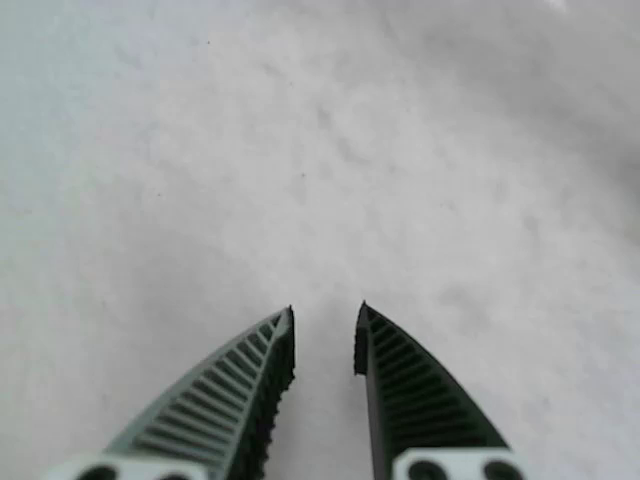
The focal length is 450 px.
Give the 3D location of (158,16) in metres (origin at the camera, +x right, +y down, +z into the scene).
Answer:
(-0.071, -0.099, 0.198)

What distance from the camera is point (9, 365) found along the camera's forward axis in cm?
19.6

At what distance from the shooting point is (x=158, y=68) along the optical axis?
0.20 metres

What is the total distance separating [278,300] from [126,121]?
4.19 inches

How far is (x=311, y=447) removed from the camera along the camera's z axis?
0.16 metres

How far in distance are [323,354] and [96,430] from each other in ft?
0.34

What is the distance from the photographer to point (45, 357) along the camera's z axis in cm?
19.4

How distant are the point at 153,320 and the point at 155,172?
0.06m

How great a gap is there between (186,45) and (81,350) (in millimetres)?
137

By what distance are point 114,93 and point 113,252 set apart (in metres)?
0.07

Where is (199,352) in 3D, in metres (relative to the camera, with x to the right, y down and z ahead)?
(-0.047, 0.043, 0.175)

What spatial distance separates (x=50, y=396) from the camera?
0.625 feet

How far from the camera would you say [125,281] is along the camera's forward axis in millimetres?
191

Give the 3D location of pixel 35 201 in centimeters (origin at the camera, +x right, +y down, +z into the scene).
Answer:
(-13.2, -1.9, 21.0)

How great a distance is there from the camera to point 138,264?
189 mm

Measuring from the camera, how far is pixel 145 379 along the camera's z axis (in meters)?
0.18

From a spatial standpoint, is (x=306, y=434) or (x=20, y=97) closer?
(x=306, y=434)

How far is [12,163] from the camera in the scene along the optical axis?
21.5cm

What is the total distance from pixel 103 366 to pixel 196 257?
0.06 metres
